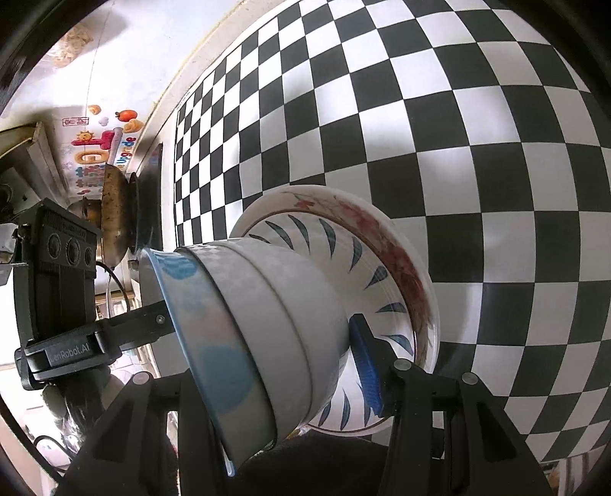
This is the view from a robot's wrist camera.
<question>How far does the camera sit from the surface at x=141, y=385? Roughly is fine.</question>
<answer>6 centimeters</answer>
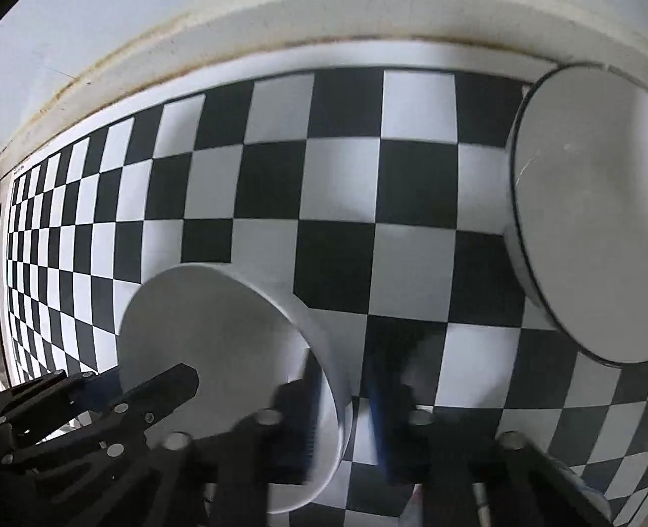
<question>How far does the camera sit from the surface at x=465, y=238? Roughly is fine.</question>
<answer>14 centimeters</answer>
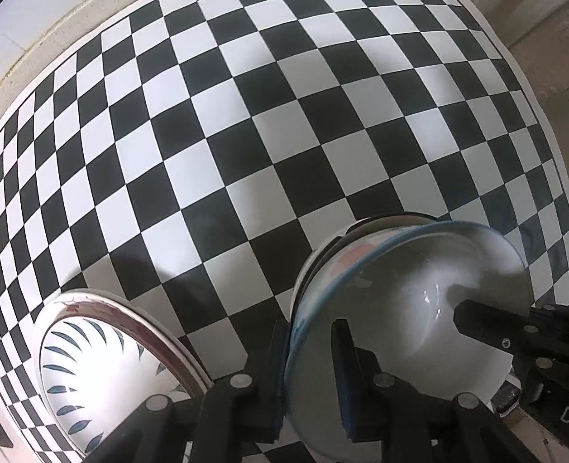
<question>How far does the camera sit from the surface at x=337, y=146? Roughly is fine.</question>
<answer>20 centimeters</answer>
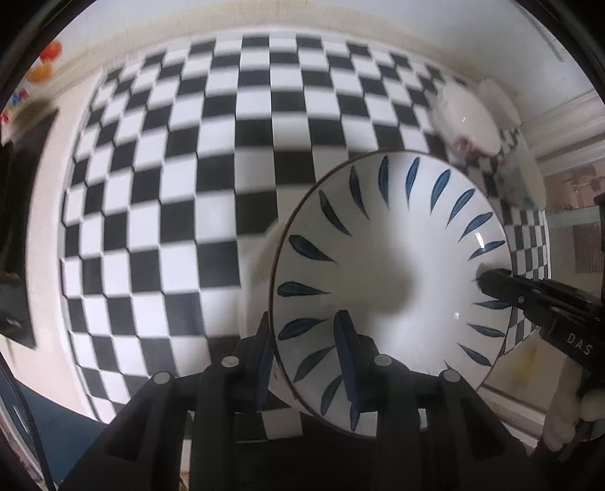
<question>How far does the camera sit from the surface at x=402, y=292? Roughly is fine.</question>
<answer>18 centimeters</answer>
